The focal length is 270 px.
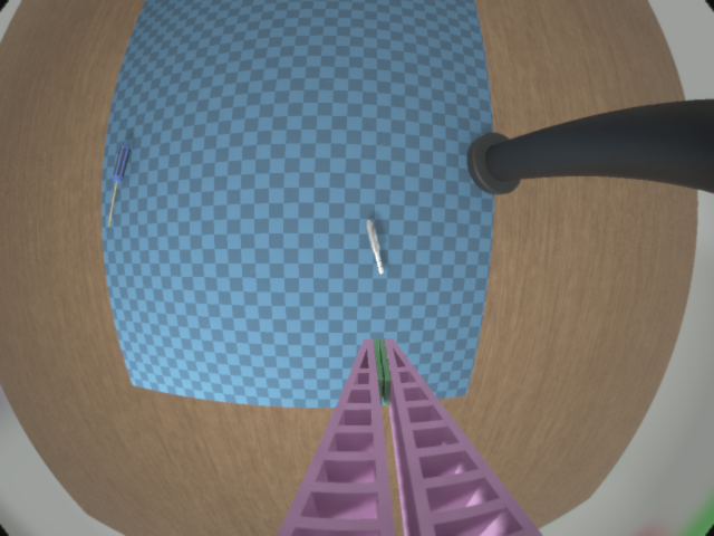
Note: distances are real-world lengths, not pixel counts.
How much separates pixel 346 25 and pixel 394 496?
7.633 feet

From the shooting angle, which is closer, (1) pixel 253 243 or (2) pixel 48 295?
(1) pixel 253 243

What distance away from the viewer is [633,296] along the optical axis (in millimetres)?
1386

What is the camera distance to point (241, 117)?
29.9cm

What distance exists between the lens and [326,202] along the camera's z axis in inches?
13.07

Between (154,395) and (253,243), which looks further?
(154,395)

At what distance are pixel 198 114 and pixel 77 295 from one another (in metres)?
1.63

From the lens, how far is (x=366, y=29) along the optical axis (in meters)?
0.29

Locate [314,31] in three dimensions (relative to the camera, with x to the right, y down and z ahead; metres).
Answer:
(-0.061, -0.333, 0.281)

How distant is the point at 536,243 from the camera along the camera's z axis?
118.9 centimetres

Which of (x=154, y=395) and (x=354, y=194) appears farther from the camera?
(x=154, y=395)

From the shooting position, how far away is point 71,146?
0.83 meters

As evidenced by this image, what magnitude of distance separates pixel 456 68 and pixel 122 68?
21.64 inches

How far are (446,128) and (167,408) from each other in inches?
70.57

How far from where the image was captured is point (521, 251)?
1.19 meters

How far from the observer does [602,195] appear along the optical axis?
1.19 metres

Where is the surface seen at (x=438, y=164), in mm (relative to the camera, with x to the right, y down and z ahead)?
(109, -138, 336)
